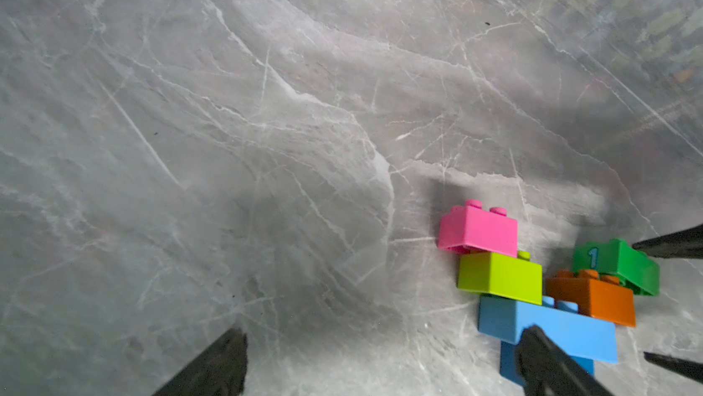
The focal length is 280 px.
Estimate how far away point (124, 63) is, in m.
0.15
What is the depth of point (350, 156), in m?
0.17
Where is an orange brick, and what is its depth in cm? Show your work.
Position in the image: (604, 300)
Edges: (587, 315), (597, 279)
Size in the image = sqrt((597 - 587)^2 + (315 - 279)^2) = 37 px
Actual size: about 2.0 cm
Depth = focal length * actual size / size in the image = 280 * 2.0 / 37 = 15.1 cm
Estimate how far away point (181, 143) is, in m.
0.15
